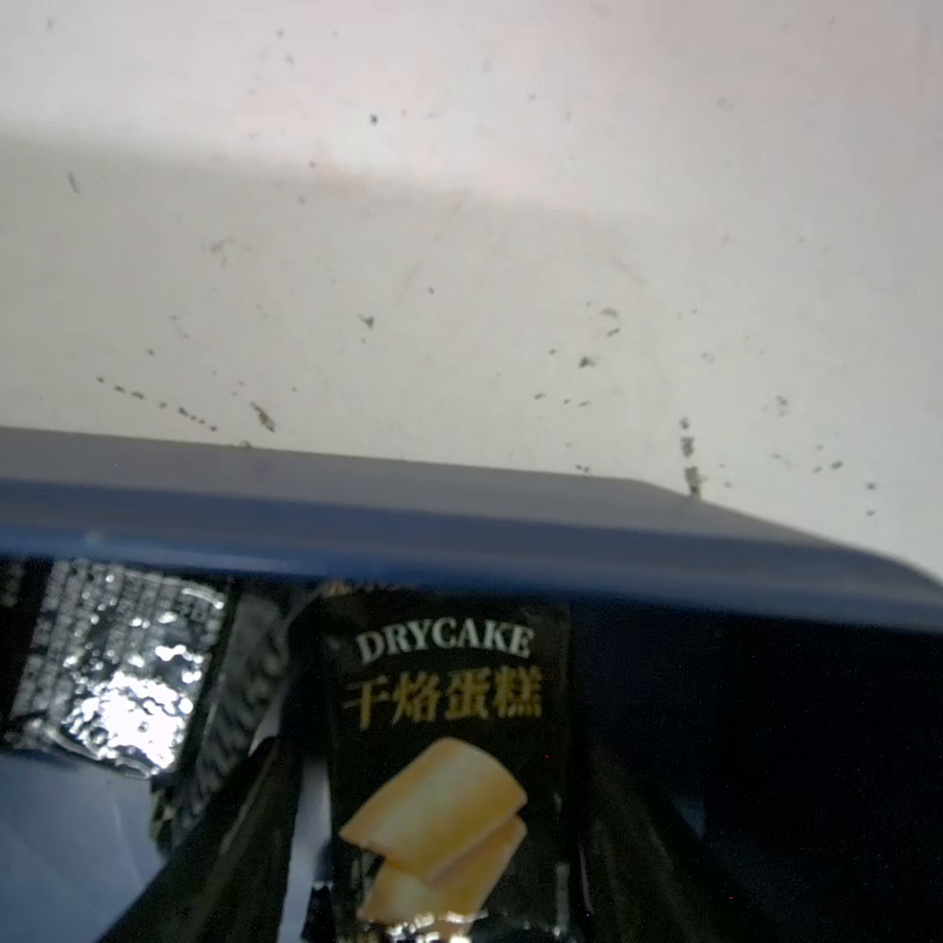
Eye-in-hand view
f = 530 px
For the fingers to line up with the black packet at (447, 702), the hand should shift 0.2 centimetres to the right.
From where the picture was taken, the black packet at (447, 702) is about 7.7 centimetres away.
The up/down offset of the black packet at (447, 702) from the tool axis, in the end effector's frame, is 2.5 centimetres up.
